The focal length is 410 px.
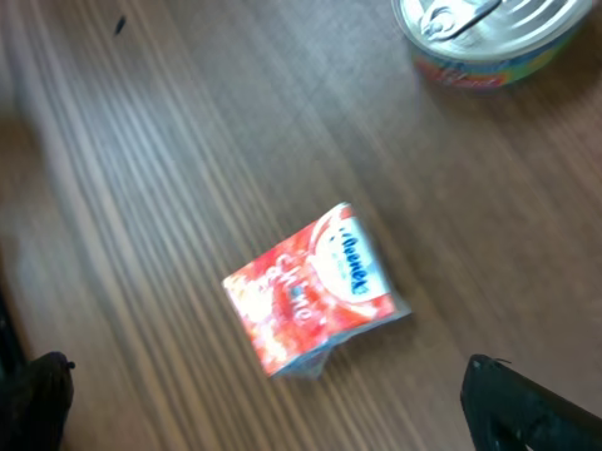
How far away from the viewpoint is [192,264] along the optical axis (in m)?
0.24

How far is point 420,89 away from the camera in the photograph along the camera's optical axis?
0.20 m

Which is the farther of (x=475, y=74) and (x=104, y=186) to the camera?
(x=104, y=186)

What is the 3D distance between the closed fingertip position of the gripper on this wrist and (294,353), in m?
0.09

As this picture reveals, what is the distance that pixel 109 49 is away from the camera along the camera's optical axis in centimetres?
26.7

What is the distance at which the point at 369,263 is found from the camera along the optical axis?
174 mm

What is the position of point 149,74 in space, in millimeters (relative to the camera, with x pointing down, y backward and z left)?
(-98, -255, 98)

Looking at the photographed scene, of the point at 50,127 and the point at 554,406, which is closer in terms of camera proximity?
the point at 554,406

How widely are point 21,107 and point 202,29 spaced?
165mm

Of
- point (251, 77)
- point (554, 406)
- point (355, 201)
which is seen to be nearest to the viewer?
point (554, 406)

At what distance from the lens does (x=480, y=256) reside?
0.19 metres

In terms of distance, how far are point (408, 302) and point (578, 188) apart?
0.09 m

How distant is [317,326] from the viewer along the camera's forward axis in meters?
0.18

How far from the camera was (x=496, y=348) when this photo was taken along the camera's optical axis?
0.18 meters

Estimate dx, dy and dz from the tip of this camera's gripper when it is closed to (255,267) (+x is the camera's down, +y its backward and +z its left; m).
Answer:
(-0.014, -0.099, 0.014)

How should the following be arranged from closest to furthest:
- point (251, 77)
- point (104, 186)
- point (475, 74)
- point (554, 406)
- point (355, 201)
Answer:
1. point (554, 406)
2. point (475, 74)
3. point (355, 201)
4. point (251, 77)
5. point (104, 186)

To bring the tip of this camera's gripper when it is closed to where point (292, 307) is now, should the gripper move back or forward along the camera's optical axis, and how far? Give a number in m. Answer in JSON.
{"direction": "forward", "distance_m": 0.090}

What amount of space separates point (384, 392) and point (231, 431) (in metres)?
0.09

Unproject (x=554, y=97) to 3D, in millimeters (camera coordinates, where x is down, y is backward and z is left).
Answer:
(-55, -183, -109)

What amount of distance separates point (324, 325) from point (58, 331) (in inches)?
8.04

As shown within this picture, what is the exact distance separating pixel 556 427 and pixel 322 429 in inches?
6.27

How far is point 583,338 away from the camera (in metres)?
0.18

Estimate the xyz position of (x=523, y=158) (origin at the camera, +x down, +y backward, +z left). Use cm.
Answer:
(-2.9, -18.6, -9.7)

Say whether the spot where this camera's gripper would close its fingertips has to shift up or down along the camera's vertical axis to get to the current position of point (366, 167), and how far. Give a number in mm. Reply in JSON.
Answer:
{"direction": "up", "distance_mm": 64}

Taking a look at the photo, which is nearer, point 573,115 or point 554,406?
point 554,406

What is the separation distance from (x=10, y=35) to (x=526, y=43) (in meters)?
0.36

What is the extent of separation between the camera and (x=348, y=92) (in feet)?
0.70
